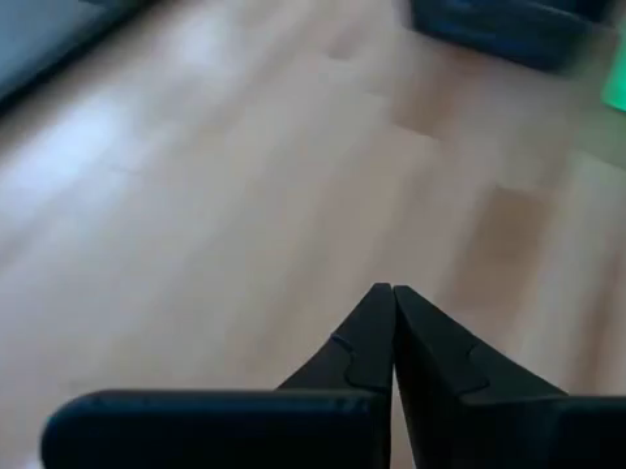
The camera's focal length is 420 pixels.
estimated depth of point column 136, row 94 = 0.33 meters
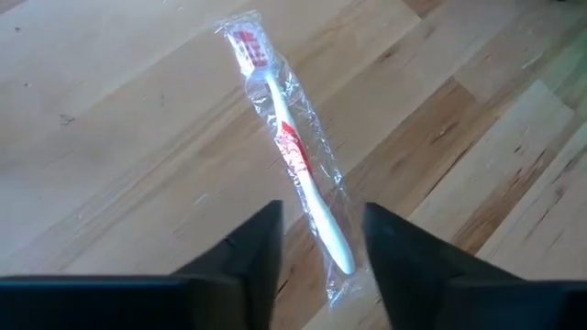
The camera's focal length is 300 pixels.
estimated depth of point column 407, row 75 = 0.20 meters
